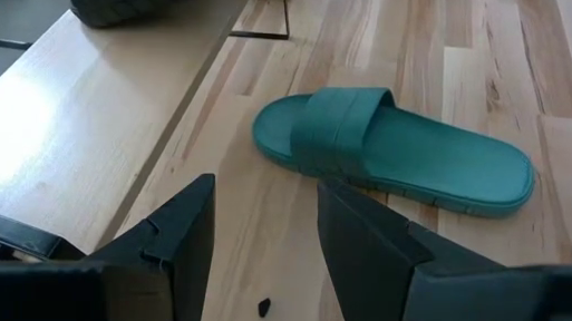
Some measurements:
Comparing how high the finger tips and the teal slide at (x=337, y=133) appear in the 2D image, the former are lower.
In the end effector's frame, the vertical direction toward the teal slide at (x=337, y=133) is down.
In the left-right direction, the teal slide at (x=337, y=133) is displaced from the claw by 8.5 cm to the right.
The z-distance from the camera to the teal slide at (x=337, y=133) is 35.2 cm.
